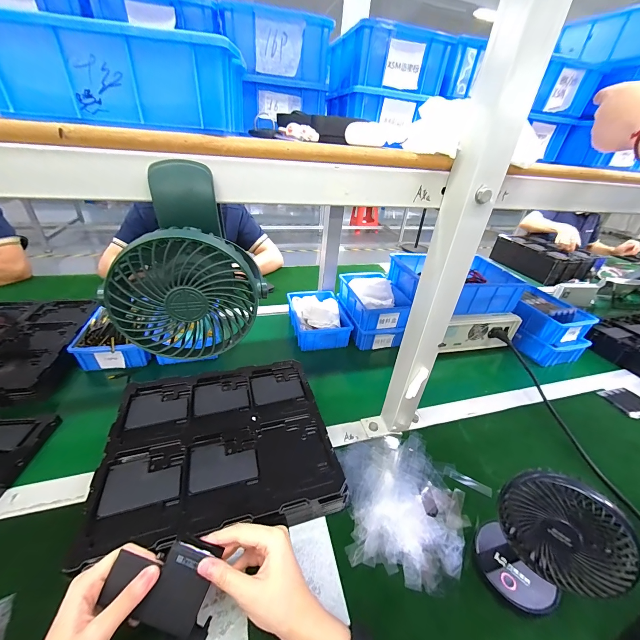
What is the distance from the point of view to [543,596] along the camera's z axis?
0.333 m

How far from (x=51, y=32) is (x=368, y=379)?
75.1cm

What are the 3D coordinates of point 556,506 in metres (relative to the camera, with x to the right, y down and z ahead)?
(0.233, 0.183, 0.282)

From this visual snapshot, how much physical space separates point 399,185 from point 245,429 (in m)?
0.412

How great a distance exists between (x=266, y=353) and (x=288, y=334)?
9.0 centimetres

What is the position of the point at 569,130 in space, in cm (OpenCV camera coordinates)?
(42.2, -32.2, 48.7)

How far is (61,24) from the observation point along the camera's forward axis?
0.219 m

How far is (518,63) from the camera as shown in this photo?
0.256 metres

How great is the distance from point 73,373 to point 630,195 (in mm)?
1034

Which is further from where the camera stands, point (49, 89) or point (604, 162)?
point (604, 162)

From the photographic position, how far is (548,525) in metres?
0.282

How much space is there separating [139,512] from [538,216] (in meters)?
2.014

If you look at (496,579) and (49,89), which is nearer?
(49,89)

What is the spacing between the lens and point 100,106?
24.4 cm

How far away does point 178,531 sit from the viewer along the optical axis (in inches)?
13.24

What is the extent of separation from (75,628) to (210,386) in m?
0.325

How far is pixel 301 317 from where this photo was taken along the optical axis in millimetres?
744

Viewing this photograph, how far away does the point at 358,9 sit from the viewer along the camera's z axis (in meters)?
0.581

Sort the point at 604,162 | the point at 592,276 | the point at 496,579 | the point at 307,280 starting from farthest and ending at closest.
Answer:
the point at 592,276, the point at 307,280, the point at 604,162, the point at 496,579

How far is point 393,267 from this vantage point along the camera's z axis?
0.803 meters

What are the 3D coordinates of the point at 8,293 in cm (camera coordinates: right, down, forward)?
(-89.0, -7.4, 82.1)

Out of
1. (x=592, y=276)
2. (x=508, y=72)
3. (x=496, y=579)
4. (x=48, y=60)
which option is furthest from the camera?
(x=592, y=276)

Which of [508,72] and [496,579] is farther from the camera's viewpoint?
[496,579]
